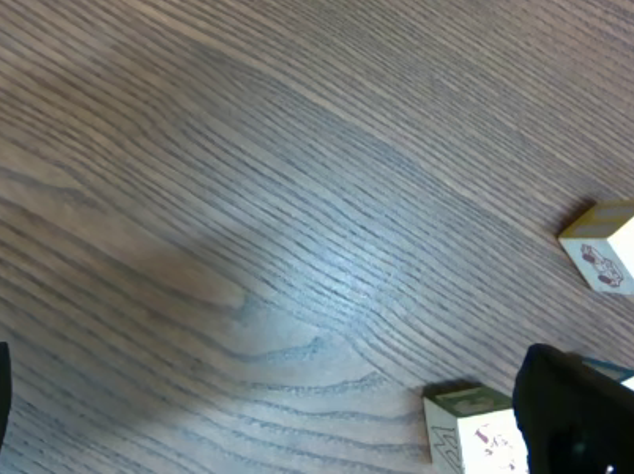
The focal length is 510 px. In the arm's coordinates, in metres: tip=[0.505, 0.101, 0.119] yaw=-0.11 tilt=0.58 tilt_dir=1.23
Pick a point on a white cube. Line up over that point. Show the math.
White cube: at (628, 252)
Going straight down, the gripper lands at: (197, 302)
Gap right in the image ≈ 0.178 m
Gap up in the image ≈ 0.023 m
Image right, in the arm's axes = (cos(yaw), sin(yaw)) = (cos(-0.11), sin(-0.11)) = (0.994, -0.110)
Image up, in the arm's axes = (-sin(yaw), cos(yaw)) = (0.110, 0.994)
Move = gap right × image right + gap up × image up = 0.178 × (0.994, -0.110) + 0.023 × (0.110, 0.994) = (0.179, 0.003) m
Goal = tip + move = (0.505, 0.101) + (0.179, 0.003) = (0.684, 0.104) m
Length of the move = √(0.179² + 0.003²) = 0.179 m
Lined up before the move (within 0.02 m)? 0.179 ≥ 0.02, so no
